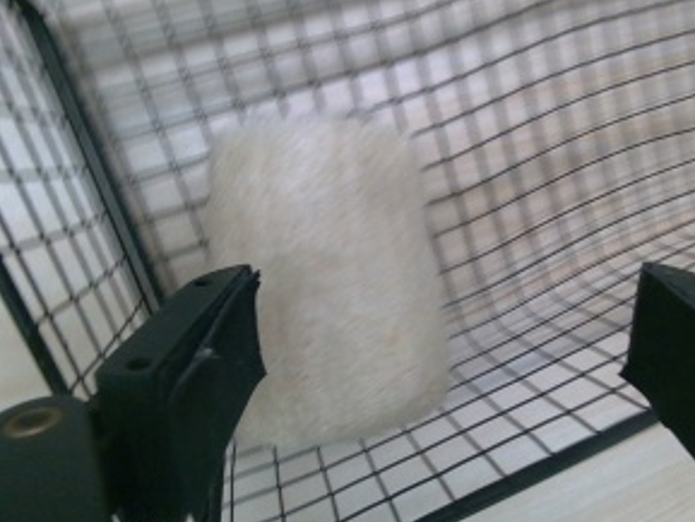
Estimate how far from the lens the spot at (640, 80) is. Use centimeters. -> Estimated at 20 cm.
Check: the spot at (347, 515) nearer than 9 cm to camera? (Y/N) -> N
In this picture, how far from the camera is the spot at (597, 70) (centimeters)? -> Approximately 20 cm.
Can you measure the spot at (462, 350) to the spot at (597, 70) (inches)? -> Best guess: 5 in.
